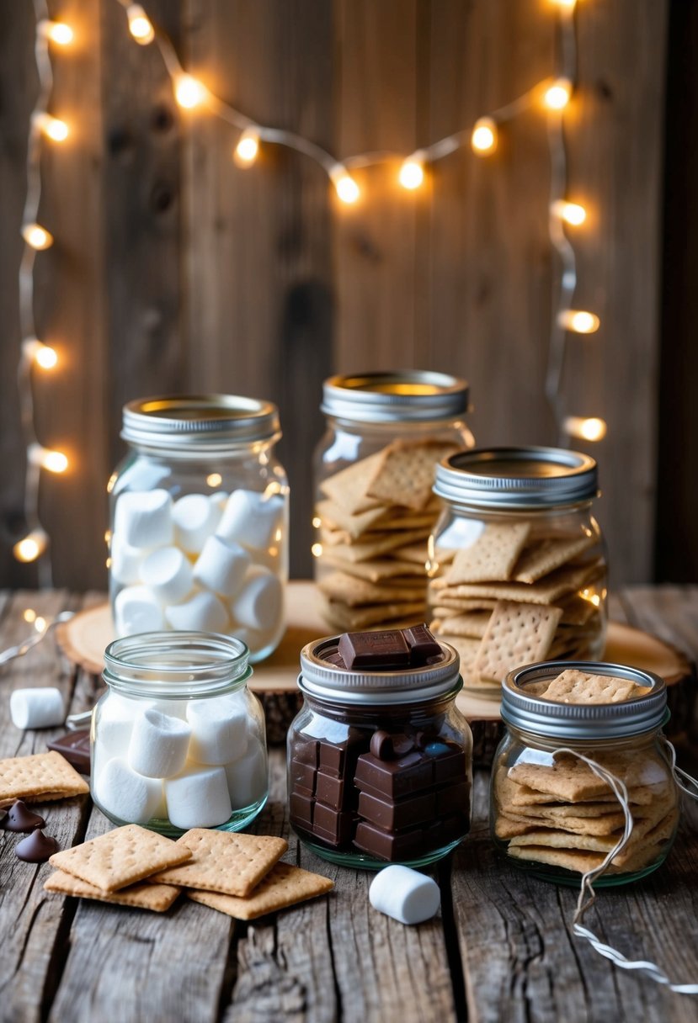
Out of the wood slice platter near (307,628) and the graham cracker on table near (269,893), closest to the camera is the graham cracker on table.
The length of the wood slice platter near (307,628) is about 13.0 inches.
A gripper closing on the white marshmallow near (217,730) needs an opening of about 1.1 inches.
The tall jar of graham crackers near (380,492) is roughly 2.6 inches across.
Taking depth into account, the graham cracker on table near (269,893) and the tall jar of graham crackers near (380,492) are 9.5 inches apart.
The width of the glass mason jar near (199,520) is 3.5 inches.
